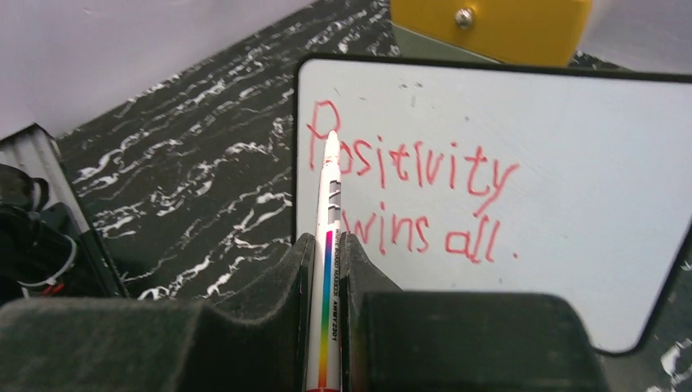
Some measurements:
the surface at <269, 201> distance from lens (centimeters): 44.1
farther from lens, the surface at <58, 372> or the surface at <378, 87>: surface at <378, 87>
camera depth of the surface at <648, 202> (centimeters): 23.6
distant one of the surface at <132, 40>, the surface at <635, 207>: surface at <132, 40>
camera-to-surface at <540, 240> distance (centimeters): 26.7
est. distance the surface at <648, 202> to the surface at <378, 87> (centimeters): 20.3
